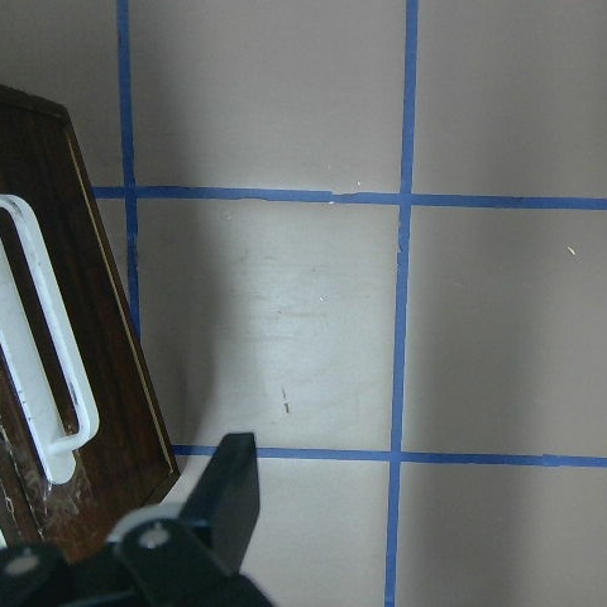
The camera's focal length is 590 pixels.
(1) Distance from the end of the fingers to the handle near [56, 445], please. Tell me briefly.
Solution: I estimate 31.4 cm.
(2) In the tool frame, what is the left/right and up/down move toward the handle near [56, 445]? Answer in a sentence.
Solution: The gripper should go 22.8 cm to the left and 9.6 cm down.
